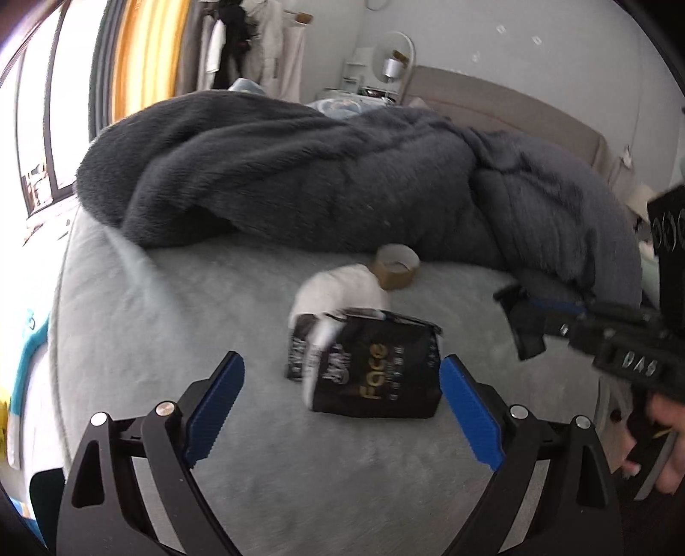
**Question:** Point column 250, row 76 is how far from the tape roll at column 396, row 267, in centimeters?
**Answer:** 199.2

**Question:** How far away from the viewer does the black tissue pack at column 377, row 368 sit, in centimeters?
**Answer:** 13.4

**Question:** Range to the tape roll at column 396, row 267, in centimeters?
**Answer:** 25.0

